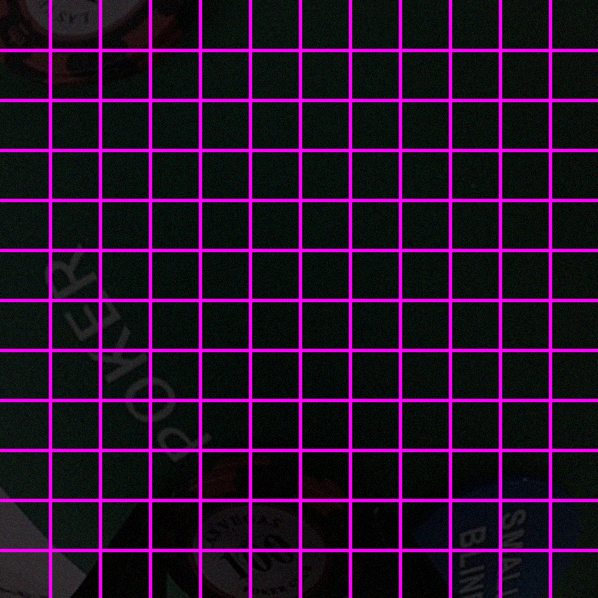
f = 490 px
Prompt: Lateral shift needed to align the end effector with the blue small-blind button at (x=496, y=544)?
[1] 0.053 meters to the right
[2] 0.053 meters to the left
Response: [1] 0.053 meters to the right

